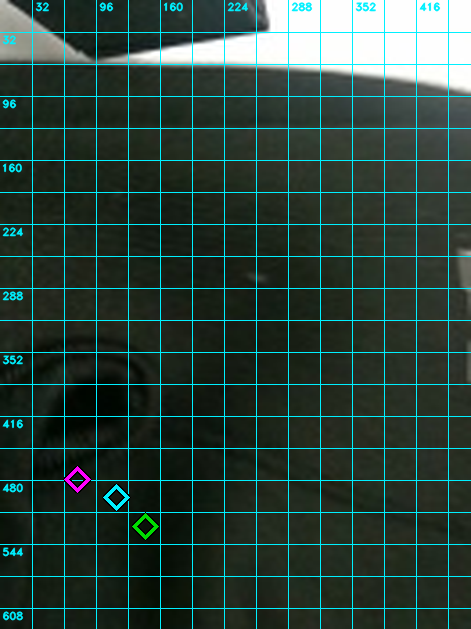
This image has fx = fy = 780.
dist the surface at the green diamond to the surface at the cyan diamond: 5 millimeters
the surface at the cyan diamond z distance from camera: 84 millimeters
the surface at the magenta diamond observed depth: 81 millimeters
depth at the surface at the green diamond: 85 millimeters
